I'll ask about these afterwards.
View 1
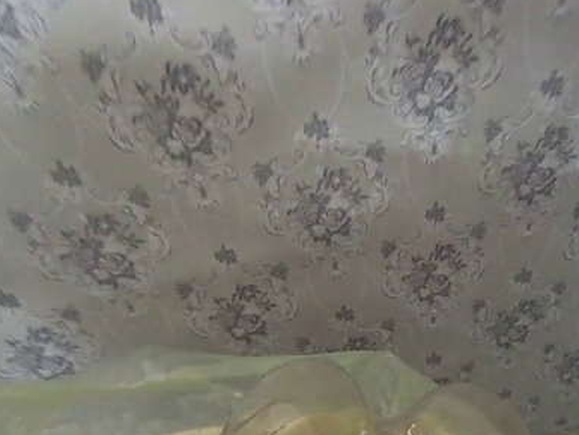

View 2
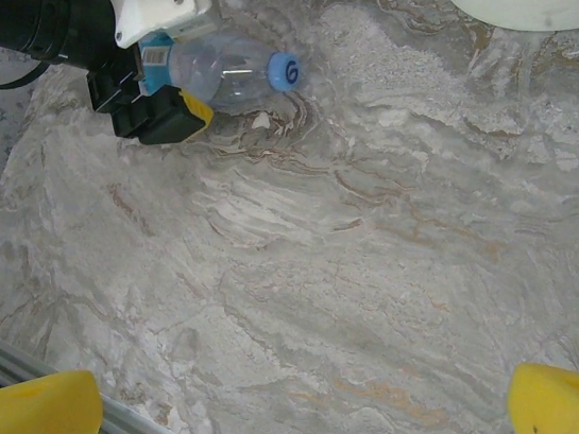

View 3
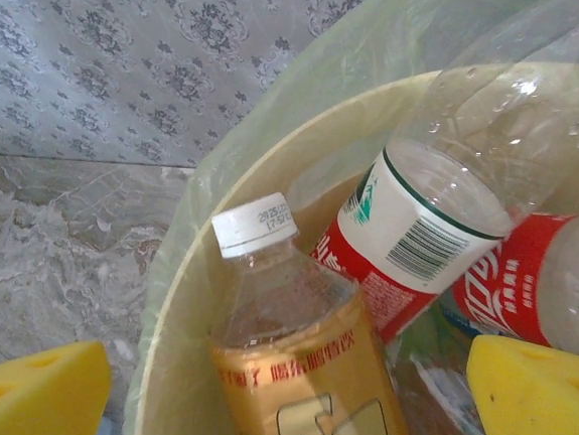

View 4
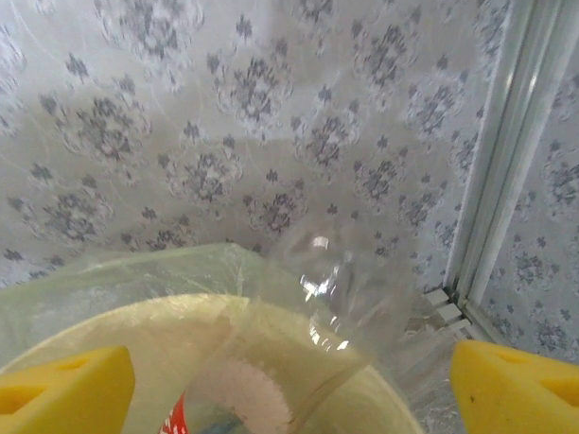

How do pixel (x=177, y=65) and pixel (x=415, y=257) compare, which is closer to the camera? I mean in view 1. pixel (x=177, y=65)
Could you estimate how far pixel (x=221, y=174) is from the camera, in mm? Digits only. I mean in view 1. 289
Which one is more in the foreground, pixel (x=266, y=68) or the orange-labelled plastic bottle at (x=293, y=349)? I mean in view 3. orange-labelled plastic bottle at (x=293, y=349)
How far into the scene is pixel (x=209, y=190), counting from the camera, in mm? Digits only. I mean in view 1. 293
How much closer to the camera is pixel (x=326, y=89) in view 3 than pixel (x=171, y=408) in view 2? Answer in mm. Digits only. 192
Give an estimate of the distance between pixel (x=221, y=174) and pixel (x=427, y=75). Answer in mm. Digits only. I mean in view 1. 106
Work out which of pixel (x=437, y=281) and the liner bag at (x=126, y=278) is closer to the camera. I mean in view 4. liner bag at (x=126, y=278)
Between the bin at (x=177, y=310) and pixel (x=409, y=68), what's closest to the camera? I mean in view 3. bin at (x=177, y=310)
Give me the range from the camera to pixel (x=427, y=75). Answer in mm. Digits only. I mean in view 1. 269
